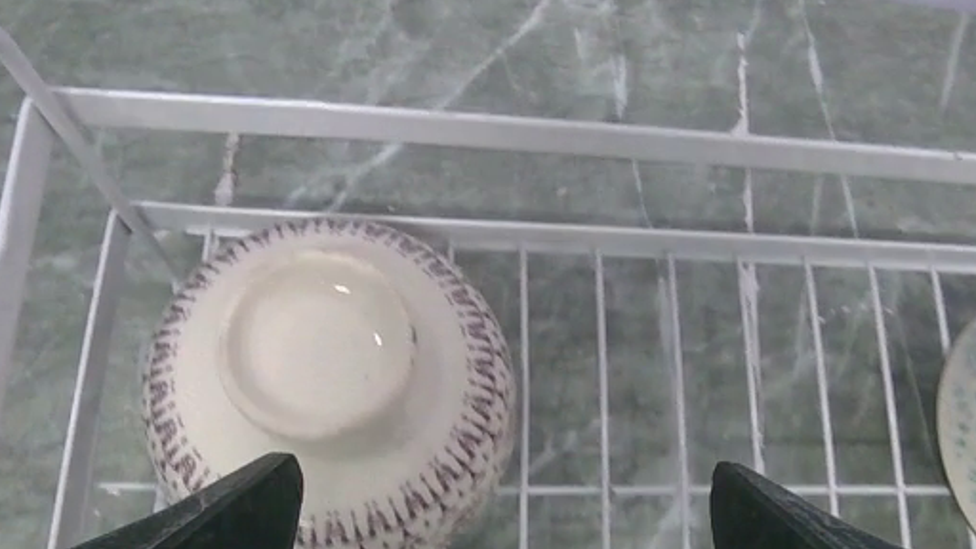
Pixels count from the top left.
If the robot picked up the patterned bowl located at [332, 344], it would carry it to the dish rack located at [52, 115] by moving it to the left in the frame.
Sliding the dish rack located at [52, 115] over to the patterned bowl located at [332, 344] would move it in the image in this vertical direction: down.
